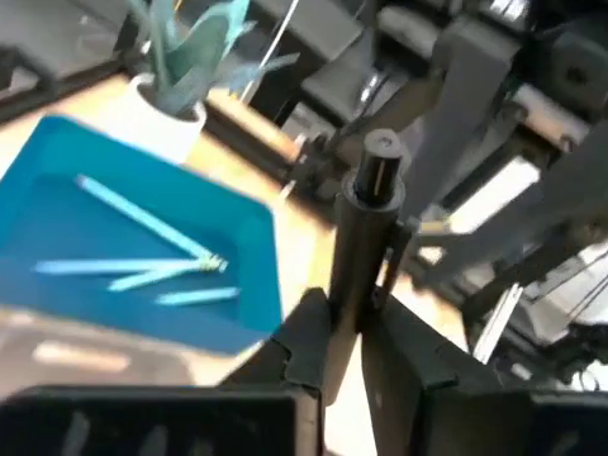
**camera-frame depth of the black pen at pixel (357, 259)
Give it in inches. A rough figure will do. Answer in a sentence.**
That's 3 in.

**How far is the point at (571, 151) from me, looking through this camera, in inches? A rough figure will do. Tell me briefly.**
5 in.

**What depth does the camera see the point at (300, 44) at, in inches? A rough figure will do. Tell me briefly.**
35 in, roughly.

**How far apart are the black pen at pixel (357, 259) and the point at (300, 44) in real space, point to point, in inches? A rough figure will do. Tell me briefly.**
~36 in

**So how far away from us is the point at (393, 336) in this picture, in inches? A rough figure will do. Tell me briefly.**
Around 3 in.

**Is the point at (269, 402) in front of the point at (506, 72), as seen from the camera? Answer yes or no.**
Yes.

